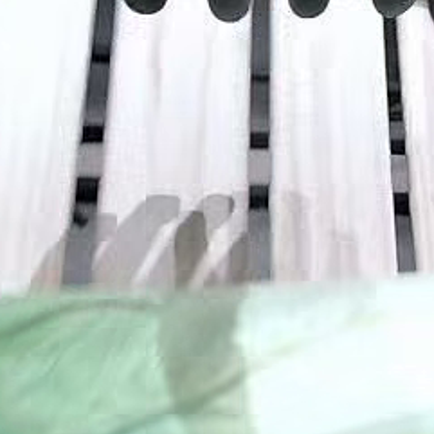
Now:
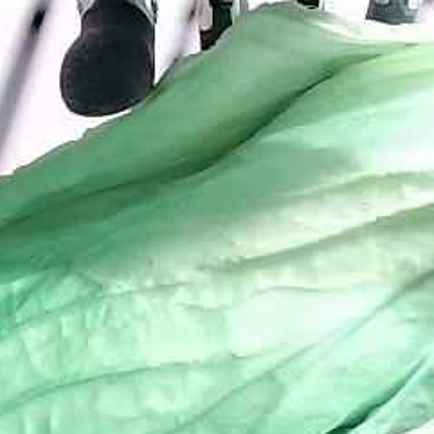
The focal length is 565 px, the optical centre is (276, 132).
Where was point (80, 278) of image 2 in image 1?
out of view
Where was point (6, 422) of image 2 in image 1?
out of view
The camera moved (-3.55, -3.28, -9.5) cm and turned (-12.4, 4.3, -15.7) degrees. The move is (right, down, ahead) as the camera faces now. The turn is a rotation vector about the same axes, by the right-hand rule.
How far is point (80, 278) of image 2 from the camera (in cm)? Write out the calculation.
Same point in image 1: out of view, so can't triangulate
Depth by eye ~ 11.4 cm
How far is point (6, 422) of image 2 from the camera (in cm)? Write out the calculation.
Same point in image 1: out of view, so can't triangulate
Depth by eye ~ 10.8 cm
